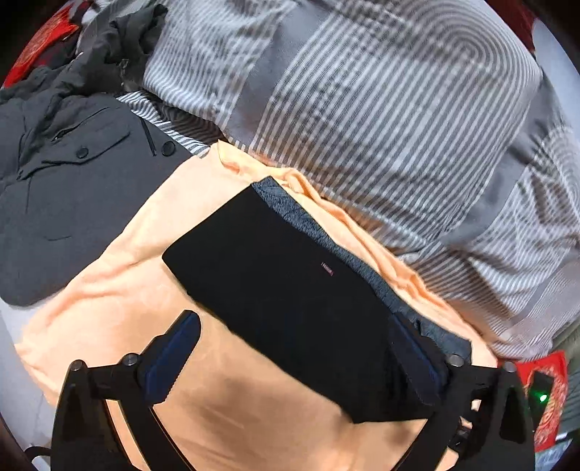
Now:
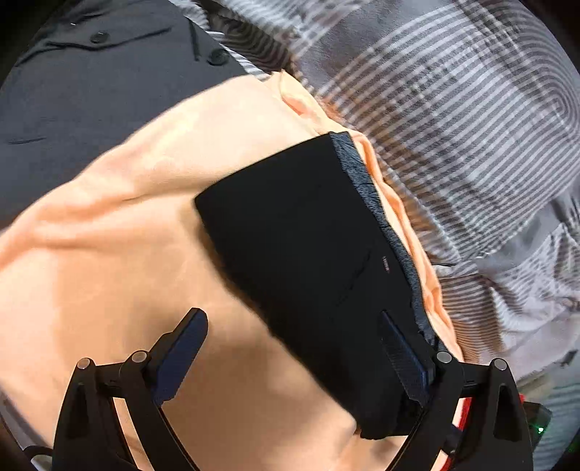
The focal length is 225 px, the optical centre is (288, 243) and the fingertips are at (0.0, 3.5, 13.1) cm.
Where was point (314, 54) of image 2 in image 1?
[235, 119]
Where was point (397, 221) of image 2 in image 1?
[346, 229]
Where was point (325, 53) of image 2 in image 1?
[243, 115]
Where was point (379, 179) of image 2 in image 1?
[318, 200]
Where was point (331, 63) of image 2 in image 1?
[250, 121]
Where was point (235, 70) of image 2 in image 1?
[182, 155]
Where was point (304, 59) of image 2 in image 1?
[229, 126]
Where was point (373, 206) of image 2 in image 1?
[302, 226]
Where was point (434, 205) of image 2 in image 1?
[374, 204]
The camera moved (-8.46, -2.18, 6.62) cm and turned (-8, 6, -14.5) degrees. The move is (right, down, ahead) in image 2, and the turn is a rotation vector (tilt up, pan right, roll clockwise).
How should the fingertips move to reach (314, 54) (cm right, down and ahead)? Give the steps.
Match in image 1: (235, 119)
Lens distortion: too large to triangulate
Depth by eye ≈ 19.0 cm
Right of the camera ≈ 2.9 cm
Down from the camera ≈ -21.9 cm
From the fingertips = (right, down, depth) − fingertips = (2.9, -21.9, 19.0) − (0.0, 3.5, 13.1) = (2.9, -25.4, 5.9) cm
Would the fingertips close on that exact spot? no
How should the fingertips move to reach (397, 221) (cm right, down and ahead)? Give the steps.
Match in image 1: (346, 229)
Lens distortion: too large to triangulate
Depth by eye ≈ 26.5 cm
Right of the camera ≈ 14.0 cm
Down from the camera ≈ -2.8 cm
From the fingertips = (right, down, depth) − fingertips = (14.0, -2.8, 26.5) − (0.0, 3.5, 13.1) = (14.0, -6.3, 13.4) cm
Would the fingertips close on that exact spot? no
